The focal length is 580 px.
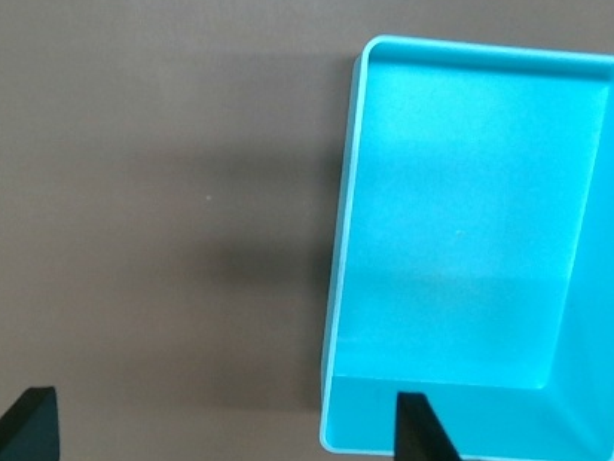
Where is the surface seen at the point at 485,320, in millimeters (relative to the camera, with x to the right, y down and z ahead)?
(166, 83, 554)

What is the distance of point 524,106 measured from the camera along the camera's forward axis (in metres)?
0.501

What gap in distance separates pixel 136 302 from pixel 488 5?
0.403 m

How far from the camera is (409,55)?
0.449 metres

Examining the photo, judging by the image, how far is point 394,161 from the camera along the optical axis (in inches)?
19.95

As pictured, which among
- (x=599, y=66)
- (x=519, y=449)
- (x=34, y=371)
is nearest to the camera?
(x=599, y=66)

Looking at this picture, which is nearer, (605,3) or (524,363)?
(605,3)

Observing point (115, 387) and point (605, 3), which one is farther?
point (115, 387)

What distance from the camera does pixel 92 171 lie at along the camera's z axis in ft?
1.612

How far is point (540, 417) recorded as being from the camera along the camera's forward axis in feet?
1.752

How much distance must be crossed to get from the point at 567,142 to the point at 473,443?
0.882ft

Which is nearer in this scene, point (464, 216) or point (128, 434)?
point (464, 216)

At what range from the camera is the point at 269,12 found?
46.4 cm

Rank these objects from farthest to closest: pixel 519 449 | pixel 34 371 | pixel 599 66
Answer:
pixel 34 371 > pixel 519 449 > pixel 599 66

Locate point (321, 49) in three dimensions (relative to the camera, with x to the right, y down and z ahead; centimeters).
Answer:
(1.2, -15.2, 47.6)

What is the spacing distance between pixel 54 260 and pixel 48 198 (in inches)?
2.30

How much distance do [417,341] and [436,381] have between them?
0.047m

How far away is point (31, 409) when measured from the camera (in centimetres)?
13.4

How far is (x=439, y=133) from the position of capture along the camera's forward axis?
1.647 feet

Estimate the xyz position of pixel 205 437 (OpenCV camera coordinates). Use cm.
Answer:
(-10.0, 20.4, 57.2)

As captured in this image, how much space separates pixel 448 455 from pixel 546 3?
45.8 cm

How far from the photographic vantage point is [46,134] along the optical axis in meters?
0.479

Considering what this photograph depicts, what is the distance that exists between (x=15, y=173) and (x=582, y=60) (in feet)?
1.502
